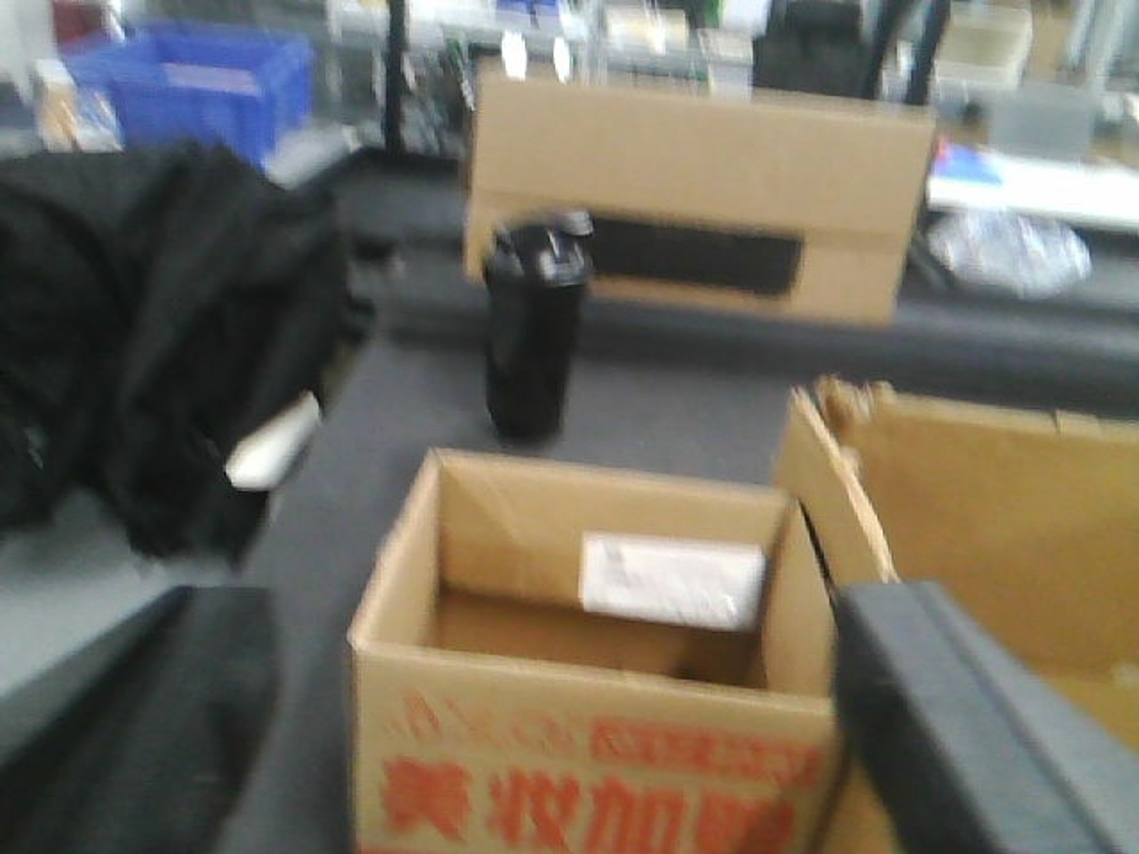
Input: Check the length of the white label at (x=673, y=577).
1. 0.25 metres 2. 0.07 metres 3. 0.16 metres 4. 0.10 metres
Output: 4. 0.10 metres
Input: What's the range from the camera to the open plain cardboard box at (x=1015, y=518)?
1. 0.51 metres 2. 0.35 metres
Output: 1. 0.51 metres
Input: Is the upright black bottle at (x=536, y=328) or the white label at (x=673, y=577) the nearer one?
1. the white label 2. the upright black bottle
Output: 1. the white label
